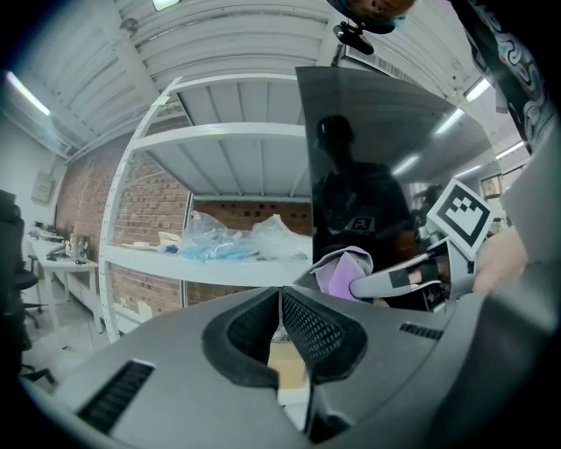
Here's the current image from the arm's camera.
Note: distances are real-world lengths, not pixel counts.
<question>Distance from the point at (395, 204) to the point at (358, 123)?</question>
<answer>about 23.0 centimeters</answer>
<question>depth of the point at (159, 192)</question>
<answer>about 96.3 centimeters</answer>
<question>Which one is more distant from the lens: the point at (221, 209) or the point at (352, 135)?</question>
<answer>the point at (221, 209)</answer>
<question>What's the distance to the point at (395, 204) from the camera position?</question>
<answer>about 24.0 centimeters</answer>
